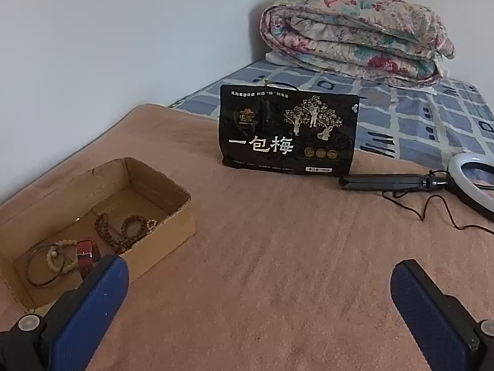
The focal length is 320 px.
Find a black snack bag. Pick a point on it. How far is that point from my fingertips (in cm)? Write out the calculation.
Where the fingertips would meet: at (259, 251), depth ≈ 12.9 cm
Black snack bag: at (273, 128), depth ≈ 53.9 cm
Ahead = object depth - fingertip depth = 53.9 - 12.9 = 41.0 cm
Right of the fingertips ≈ 2.6 cm
Down from the fingertips ≈ -9.6 cm
Distance = √(ahead² + right² + down²) = √(41.0² + 2.6² + (-9.6)²) = 42.2 cm
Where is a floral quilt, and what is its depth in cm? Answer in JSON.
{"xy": [393, 42], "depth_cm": 101.9}
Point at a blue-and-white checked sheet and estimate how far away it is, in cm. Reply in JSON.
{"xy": [415, 126], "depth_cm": 80.4}
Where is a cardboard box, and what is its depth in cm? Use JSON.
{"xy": [120, 189], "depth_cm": 48.7}
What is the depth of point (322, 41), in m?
1.127
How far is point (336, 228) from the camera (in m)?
0.449
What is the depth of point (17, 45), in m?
0.410
